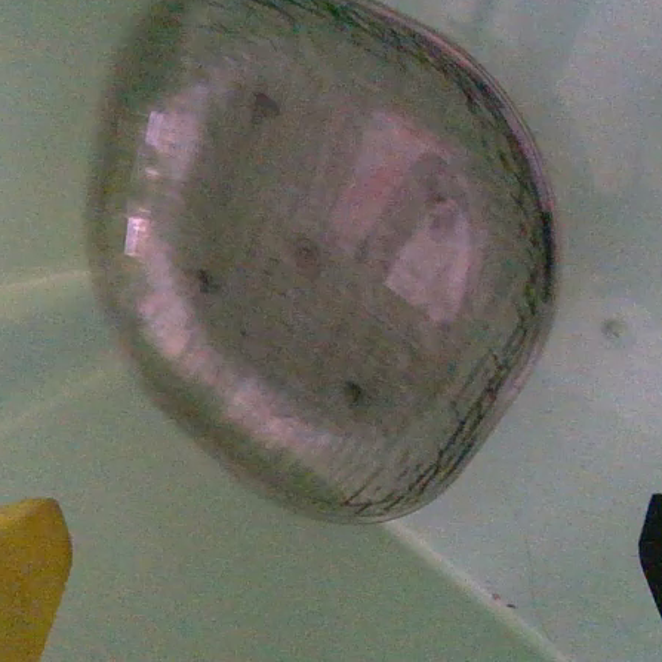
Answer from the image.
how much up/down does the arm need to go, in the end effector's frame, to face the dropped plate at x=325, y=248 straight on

up 11 millimetres

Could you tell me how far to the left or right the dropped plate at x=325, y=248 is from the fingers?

left 8 millimetres

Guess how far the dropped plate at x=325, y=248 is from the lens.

177 millimetres

